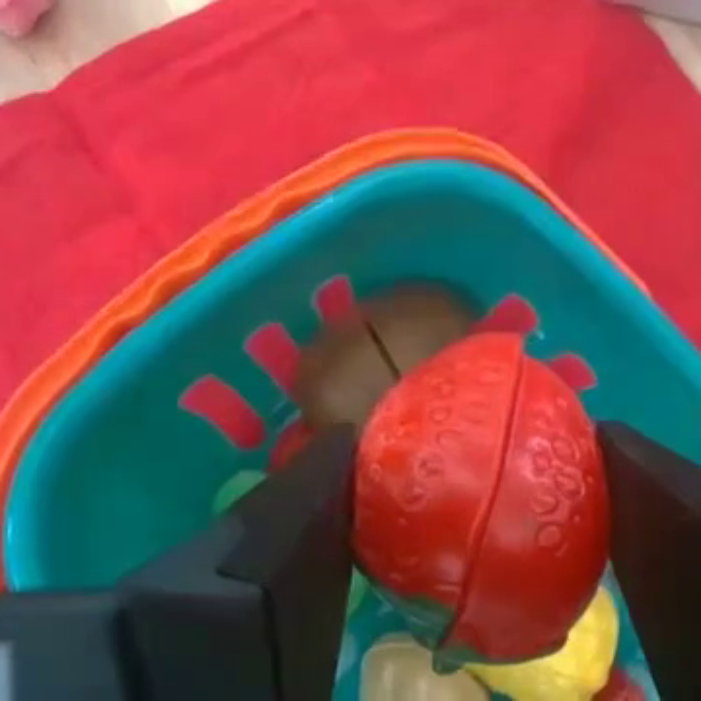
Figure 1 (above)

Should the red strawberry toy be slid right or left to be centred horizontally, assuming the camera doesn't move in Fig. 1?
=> left
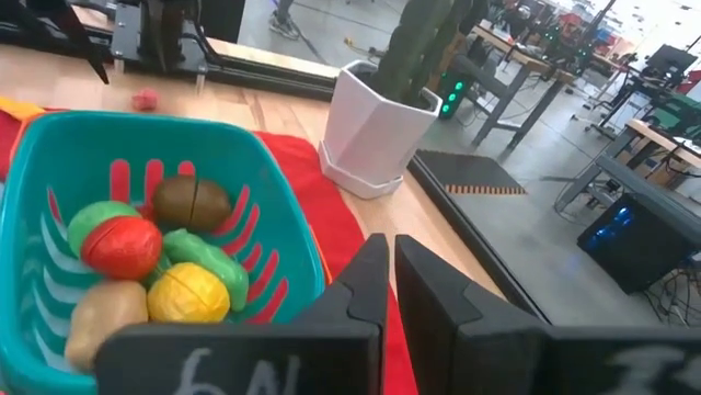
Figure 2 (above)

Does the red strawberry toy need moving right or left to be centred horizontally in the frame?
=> right
